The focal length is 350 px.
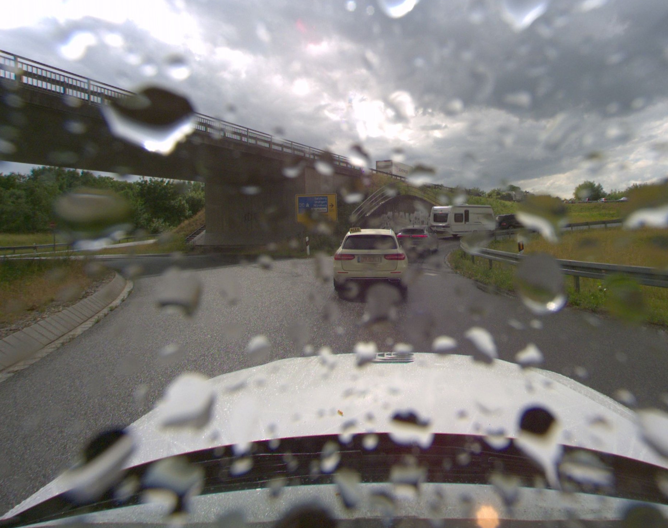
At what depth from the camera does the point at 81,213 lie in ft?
189

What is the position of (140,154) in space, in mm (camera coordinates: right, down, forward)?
(-9566, -5514, 18582)

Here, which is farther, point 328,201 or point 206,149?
point 328,201

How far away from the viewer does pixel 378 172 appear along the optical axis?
130 feet

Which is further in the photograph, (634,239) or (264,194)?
(264,194)

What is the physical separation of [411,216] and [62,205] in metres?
55.5

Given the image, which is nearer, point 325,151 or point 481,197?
point 325,151

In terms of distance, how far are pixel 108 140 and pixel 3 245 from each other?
127 feet

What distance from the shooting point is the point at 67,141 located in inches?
628

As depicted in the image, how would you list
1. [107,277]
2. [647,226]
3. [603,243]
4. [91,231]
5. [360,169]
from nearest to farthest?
[107,277] < [603,243] < [647,226] < [360,169] < [91,231]

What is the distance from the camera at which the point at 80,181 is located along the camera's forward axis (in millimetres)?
85290

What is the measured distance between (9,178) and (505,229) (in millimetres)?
90345

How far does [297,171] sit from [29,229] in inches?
1961

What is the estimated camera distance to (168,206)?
76313 millimetres

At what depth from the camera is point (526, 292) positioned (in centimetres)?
712

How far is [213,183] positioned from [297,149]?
33.8 ft

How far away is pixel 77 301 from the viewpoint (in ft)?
23.2

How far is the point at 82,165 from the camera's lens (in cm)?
2159

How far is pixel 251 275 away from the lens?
38.3ft

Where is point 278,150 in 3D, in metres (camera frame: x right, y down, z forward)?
(-3.78, -7.89, 24.66)

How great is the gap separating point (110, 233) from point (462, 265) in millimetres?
66658

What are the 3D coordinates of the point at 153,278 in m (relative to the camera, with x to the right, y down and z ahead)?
(-5.56, 0.36, 12.10)

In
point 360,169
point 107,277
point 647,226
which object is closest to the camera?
point 107,277
